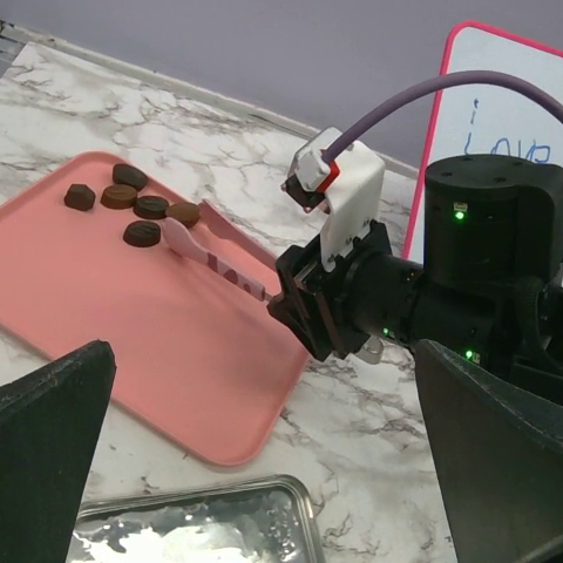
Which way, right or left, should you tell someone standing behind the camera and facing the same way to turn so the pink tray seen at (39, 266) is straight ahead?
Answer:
left
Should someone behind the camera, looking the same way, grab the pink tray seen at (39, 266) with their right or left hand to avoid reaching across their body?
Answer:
left
